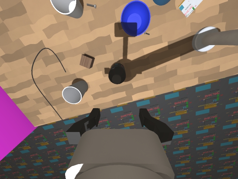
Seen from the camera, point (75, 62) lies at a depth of four hundred thirty-seven millimetres.
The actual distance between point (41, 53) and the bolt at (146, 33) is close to four hundred seventy-three millimetres.
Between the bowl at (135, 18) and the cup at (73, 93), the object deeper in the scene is the cup.
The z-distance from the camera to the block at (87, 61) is three hundred ninety-two millimetres.
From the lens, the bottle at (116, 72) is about three hundred nineteen millimetres away.
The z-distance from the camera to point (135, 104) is one thousand two hundred seventy-three millimetres.
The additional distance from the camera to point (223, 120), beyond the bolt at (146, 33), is nine hundred fifty-eight millimetres.
